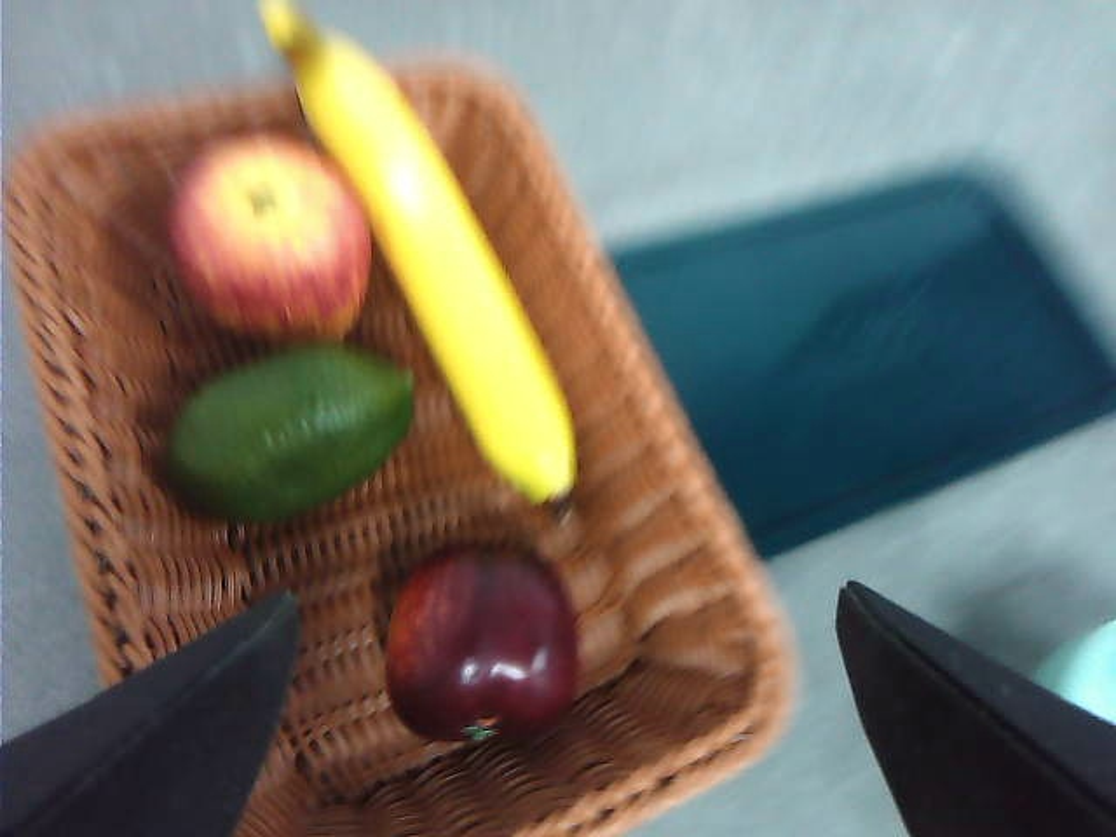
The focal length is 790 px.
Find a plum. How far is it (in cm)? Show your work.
Pixel: (483, 640)
Edges: (384, 647), (577, 637)
Span in the image = √((577 - 384)² + (647 - 637)²) = 193 px
Actual span ≈ 6.2 cm
Depth = focal length · actual span / span in the image = 790 · 6.2 / 193 = 25.4 cm
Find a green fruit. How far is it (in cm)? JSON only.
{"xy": [288, 433], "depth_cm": 26.1}
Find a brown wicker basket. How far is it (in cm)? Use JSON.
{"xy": [77, 454], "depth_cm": 24.7}
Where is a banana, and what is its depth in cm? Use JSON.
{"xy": [438, 264], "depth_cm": 30.4}
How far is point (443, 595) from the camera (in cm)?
24.7
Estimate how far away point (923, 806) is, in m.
0.10
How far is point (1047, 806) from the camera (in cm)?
7.6
